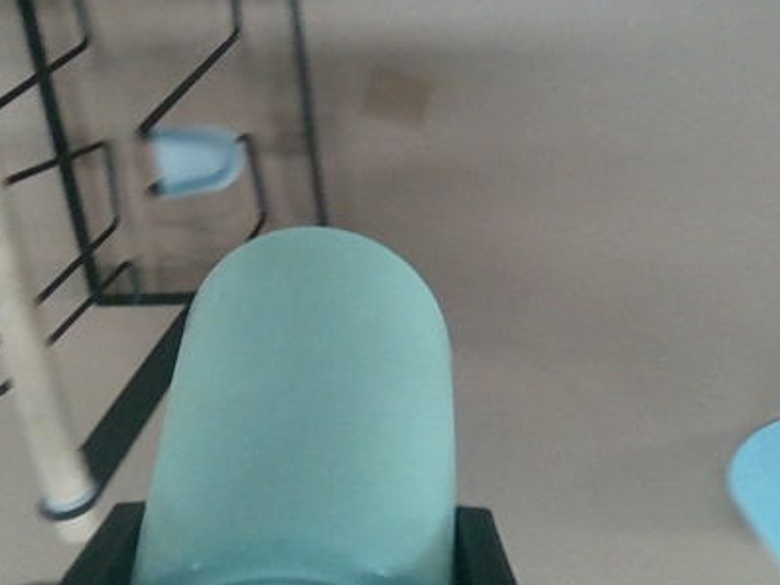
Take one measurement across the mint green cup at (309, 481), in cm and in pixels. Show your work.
Physical span ≈ 5.7 cm
Endpoints: (152, 481), (454, 481)
Span in pixels = 454 − 152 = 302 px
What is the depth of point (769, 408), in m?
0.402
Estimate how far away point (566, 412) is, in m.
0.417
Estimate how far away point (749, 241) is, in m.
0.367
